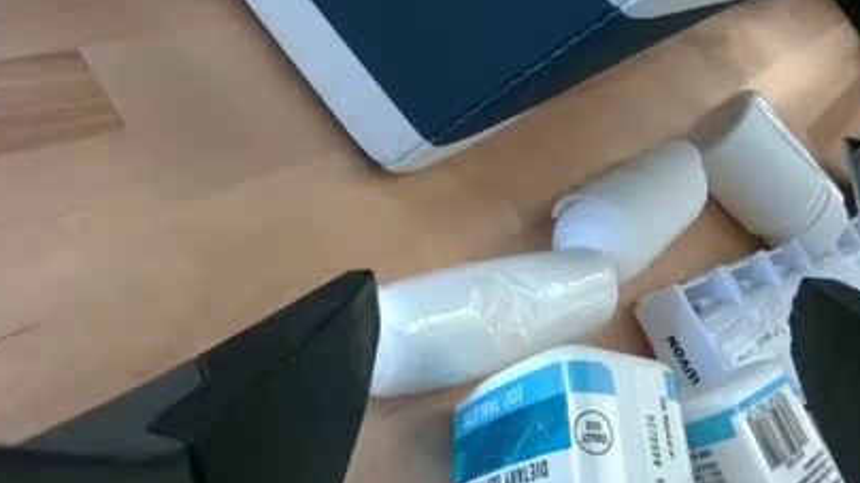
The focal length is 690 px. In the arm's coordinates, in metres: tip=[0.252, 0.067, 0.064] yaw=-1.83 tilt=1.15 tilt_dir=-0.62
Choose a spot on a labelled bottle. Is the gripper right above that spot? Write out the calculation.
Labelled bottle: pixel (569, 452)
Going straight down, the gripper lands at: (376, 421)
Offset right in the picture ≈ 0.024 m
Offset up in the picture ≈ -0.010 m
Picture right, in the arm's axes = (cos(yaw), sin(yaw)) = (cos(-1.83), sin(-1.83)) = (-0.256, -0.967)
Picture up, in the arm's axes = (-sin(yaw), cos(yaw)) = (0.967, -0.256)
Move = offset right · picture right + offset up · picture up = 0.024 · (-0.256, -0.967) + (-0.010) · (0.967, -0.256) = (-0.016, -0.021) m
Goal = tip + move = (0.252, 0.067) + (-0.016, -0.021) = (0.236, 0.046) m
Distance to move = √((-0.016)² + (-0.021)²) = 0.026 m
Lined up (within 0.02 m)? 0.026 ≥ 0.02, so no
